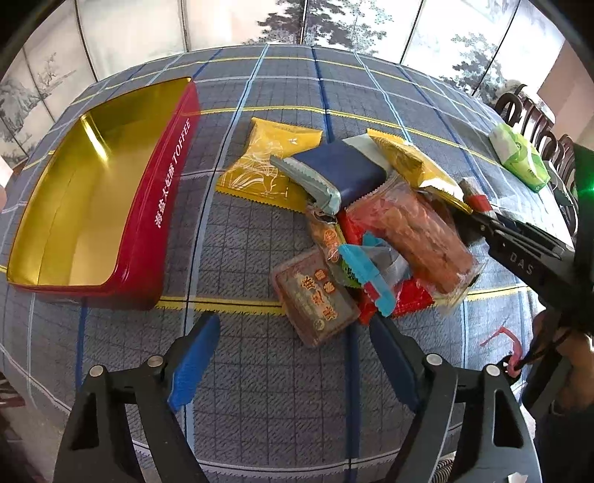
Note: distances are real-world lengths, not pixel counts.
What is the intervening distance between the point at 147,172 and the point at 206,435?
16.7cm

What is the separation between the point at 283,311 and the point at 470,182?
205 mm

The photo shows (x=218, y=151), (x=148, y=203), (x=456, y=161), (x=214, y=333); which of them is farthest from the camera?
(x=456, y=161)

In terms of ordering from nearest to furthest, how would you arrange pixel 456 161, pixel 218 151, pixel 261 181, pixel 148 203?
pixel 148 203 → pixel 261 181 → pixel 218 151 → pixel 456 161

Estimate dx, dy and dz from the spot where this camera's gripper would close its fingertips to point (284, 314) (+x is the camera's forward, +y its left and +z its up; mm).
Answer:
(8, 7, -4)

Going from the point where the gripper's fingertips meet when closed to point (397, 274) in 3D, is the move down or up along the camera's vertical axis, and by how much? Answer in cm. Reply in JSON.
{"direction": "up", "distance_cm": 2.3}

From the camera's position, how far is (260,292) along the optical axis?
0.14 metres

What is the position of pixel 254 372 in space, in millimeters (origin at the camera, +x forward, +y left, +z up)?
(121, 24, -71)

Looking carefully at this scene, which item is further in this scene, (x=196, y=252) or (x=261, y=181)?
(x=261, y=181)

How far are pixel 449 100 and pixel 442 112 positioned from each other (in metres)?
0.12

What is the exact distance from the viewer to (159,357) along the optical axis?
0.07m

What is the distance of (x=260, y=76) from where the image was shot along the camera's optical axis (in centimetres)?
26.8

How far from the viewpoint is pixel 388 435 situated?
105mm

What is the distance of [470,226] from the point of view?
155 mm

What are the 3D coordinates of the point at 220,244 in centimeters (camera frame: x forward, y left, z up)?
(15.3, 5.3, 0.6)

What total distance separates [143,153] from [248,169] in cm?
13.2

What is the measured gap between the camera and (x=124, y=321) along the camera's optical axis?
12.3 centimetres

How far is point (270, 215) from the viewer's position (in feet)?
0.55

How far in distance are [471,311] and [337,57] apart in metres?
0.50

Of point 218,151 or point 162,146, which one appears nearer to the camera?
point 162,146

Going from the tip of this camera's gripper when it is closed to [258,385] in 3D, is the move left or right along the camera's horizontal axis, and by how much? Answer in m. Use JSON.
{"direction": "left", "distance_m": 0.022}

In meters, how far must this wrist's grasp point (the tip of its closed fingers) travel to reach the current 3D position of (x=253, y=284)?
0.03

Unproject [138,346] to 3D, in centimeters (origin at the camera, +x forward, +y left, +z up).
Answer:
(11.8, 10.6, -6.3)

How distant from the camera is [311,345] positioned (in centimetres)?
11.8

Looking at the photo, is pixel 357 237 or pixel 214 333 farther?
pixel 357 237

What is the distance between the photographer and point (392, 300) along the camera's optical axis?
108 mm

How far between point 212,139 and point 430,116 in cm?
32.6
